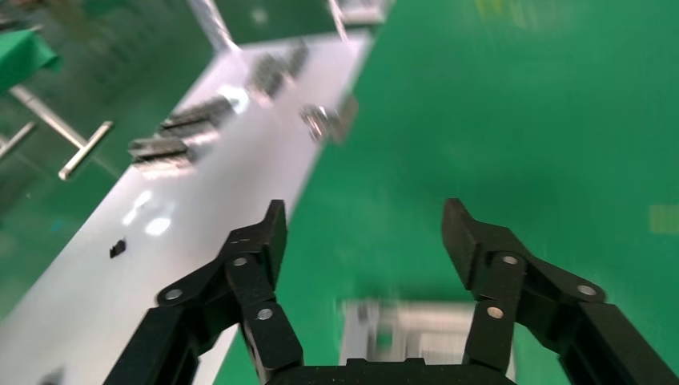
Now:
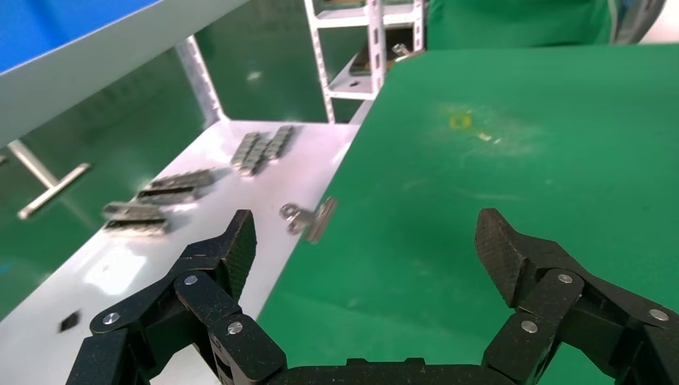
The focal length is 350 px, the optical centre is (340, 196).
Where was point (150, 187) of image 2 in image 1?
[169, 121]
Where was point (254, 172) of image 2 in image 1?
[270, 97]
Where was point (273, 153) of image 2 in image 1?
[287, 75]
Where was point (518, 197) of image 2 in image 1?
[558, 75]
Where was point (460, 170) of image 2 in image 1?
[490, 56]
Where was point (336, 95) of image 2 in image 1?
[347, 14]
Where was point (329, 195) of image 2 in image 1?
[350, 99]
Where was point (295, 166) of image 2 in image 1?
[312, 84]
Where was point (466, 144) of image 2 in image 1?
[496, 28]
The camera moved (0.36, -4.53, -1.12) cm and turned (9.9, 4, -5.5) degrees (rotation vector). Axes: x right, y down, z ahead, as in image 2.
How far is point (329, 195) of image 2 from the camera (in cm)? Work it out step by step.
Same point in image 1: (350, 99)
Lens distortion: small
With the camera's turn undone = (350, 99) rotated by (-9.9, -4, 5.5) degrees = (332, 162)
Parallax in y = 162 - 195 = -33 px
Pixels from centre = 162 - 196 = -34 px
Depth = (focal length * move down - pixels from centre * move ahead) / parallax = (350 * (-4.53) - (-34) * (-1.12)) / (-33) = (-1585.5 - 38.08) / (-33) = -1623.58 / (-33) = 49.2 cm
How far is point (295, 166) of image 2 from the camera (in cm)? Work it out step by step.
Same point in image 1: (312, 84)
Lens distortion: small
With the camera's turn undone = (312, 84) rotated by (-9.9, -4, 5.5) degrees = (297, 144)
Parallax in y = 144 - 166 = -22 px
Pixels from centre = 144 - 196 = -52 px
Depth = (focal length * move down - pixels from centre * move ahead) / parallax = (350 * (-4.53) - (-52) * (-1.12)) / (-22) = (-1585.5 - 58.24) / (-22) = -1643.74 / (-22) = 74.7 cm
